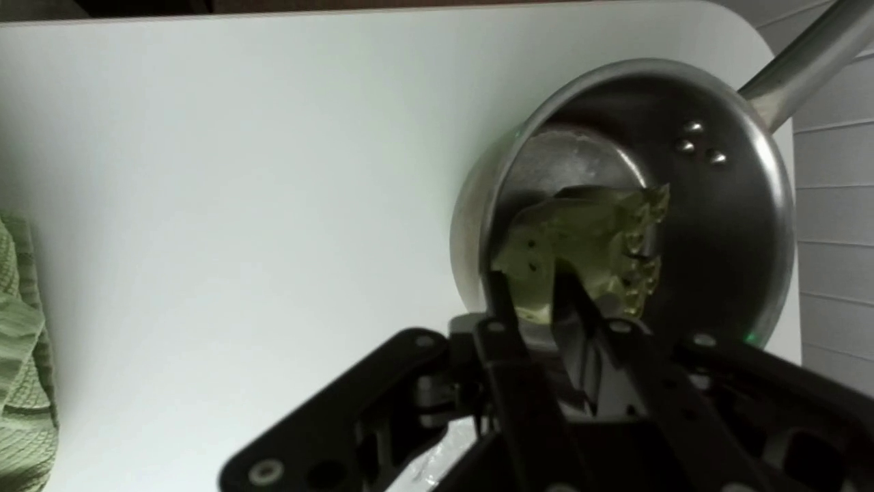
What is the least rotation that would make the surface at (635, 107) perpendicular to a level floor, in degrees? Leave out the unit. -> 5
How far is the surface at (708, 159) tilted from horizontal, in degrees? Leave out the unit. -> 87
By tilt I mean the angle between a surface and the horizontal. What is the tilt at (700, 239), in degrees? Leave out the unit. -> 84
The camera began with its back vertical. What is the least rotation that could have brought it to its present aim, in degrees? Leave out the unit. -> 73
